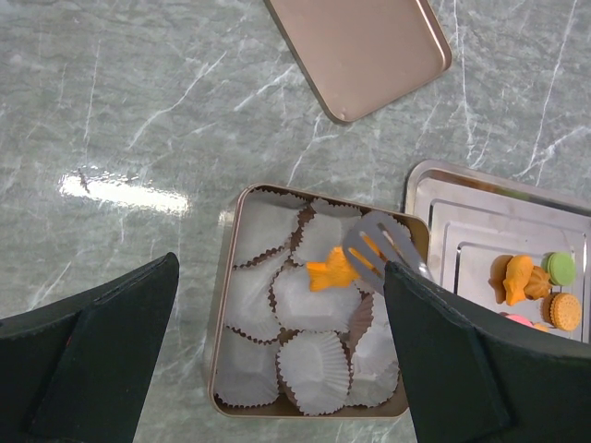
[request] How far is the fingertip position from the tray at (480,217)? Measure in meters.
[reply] About 0.370 meters straight-line.
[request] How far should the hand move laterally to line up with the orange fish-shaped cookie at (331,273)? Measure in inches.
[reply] 1.5 inches to the right.
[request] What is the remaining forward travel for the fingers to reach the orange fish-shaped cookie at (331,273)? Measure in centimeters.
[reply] Approx. 8.2 centimeters.
